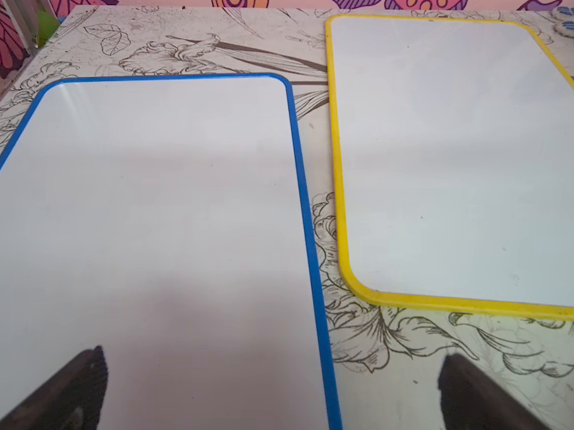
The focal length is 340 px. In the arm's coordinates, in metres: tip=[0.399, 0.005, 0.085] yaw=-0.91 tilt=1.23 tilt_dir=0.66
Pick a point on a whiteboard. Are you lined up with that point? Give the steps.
Whiteboard: at (134, 236)
Going straight down, the gripper lands at: (272, 427)
Offset right in the picture ≈ -0.083 m
Offset up in the picture ≈ 0.089 m
Picture right, in the arm's axes = (cos(yaw), sin(yaw)) = (cos(-0.91), sin(-0.91)) = (0.614, -0.790)
Picture up, in the arm's axes = (-sin(yaw), cos(yaw)) = (0.790, 0.614)
Move = offset right × picture right + offset up × picture up = -0.083 × (0.614, -0.790) + 0.089 × (0.790, 0.614) = (0.019, 0.120) m
Target = tip + move = (0.399, 0.005) + (0.019, 0.120) = (0.418, 0.125) m
Distance to move = √(0.019² + 0.120²) = 0.121 m
Lined up (within 0.02 m)? 0.121 ≥ 0.02, so no
